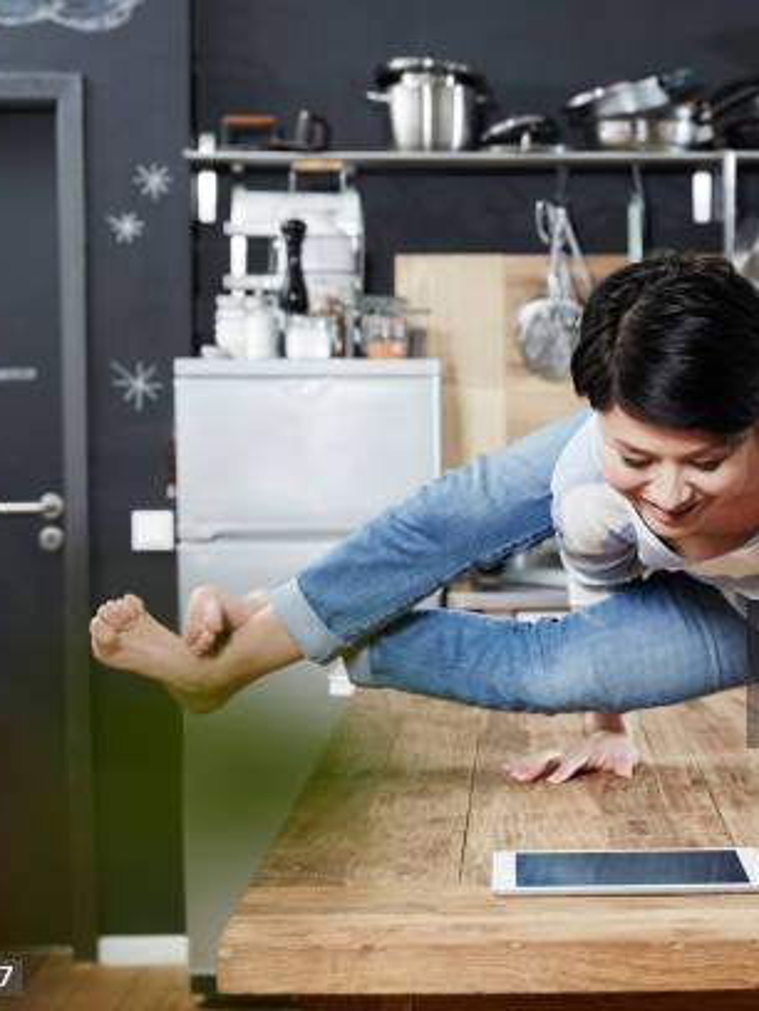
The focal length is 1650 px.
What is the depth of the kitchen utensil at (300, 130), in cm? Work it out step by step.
Opposite edges: (274, 143), (329, 143)
True span ≈ 12.3 cm
Span in the image = 329 − 274 = 55 px
Distance from the camera = focal length × true span ÷ span in the image = 1650 × 12.3 ÷ 55 = 369.0 cm
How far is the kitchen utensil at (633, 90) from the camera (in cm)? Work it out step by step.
Opposite edges: (566, 109), (700, 83)
True span ≈ 30.1 cm
Span in the image = √((700 − 566)² + (109 − 83)²) = 136 px
Distance from the camera = focal length × true span ÷ span in the image = 1650 × 30.1 ÷ 136 = 365.2 cm
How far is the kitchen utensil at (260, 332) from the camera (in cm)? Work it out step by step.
Opposite edges: (262, 299), (262, 360)
True span ≈ 13.1 cm
Span in the image = 360 − 299 = 61 px
Distance from the camera = focal length × true span ÷ span in the image = 1650 × 13.1 ÷ 61 = 354.3 cm
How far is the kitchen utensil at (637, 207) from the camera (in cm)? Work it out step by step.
Opposite edges: (636, 164), (636, 261)
True span ≈ 22.6 cm
Span in the image = 261 − 164 = 97 px
Distance from the camera = focal length × true span ÷ span in the image = 1650 × 22.6 ÷ 97 = 384.4 cm
